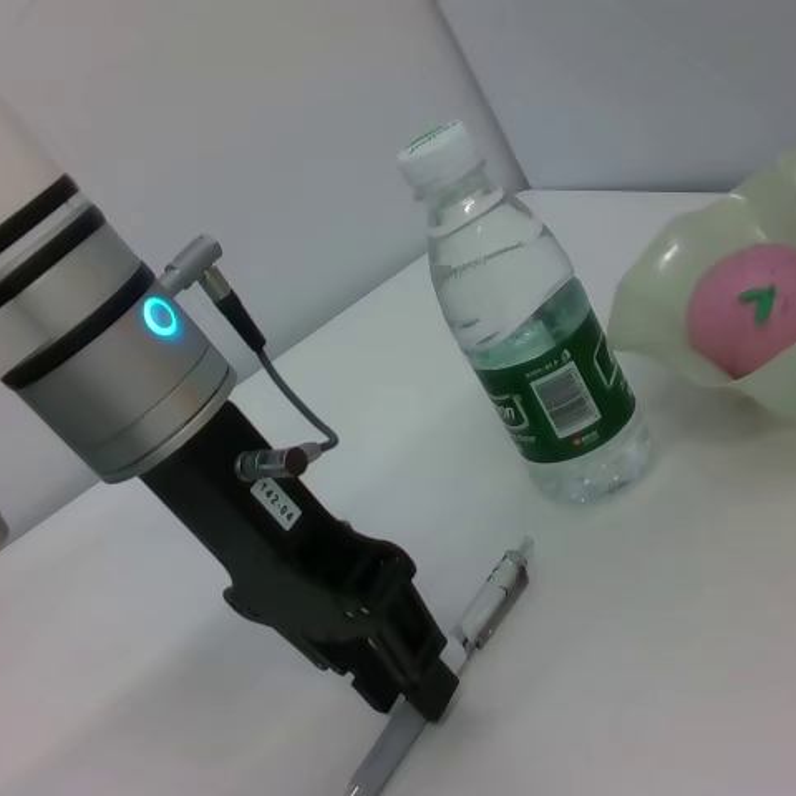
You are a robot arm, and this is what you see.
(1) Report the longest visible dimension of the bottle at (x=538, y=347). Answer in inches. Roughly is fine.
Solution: Roughly 7 in.
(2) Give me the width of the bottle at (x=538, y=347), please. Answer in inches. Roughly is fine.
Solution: Best guess: 2 in.
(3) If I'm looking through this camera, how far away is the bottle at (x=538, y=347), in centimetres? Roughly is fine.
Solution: 42 cm, roughly.
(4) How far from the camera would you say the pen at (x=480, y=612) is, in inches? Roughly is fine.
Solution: About 17 in.
